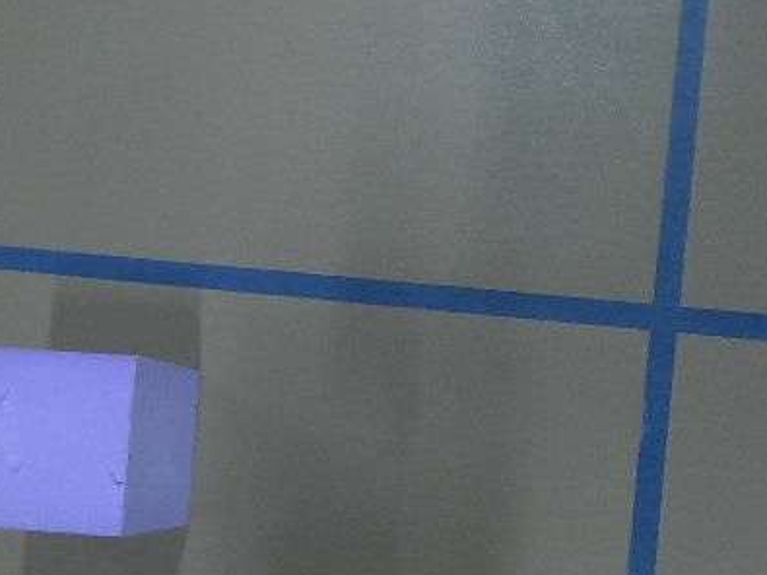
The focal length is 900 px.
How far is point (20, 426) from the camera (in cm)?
30.5
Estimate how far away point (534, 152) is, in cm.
35.7
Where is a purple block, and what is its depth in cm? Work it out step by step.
Pixel: (74, 443)
Edge pixels: (67, 532), (81, 352)
Apparent size = sqrt((81 - 67)^2 + (532 - 352)^2) = 181 px
Actual size ≈ 6.0 cm
Distance from the camera = focal length * actual size / apparent size = 900 * 6.0 / 181 = 29.8 cm
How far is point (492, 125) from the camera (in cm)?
36.0
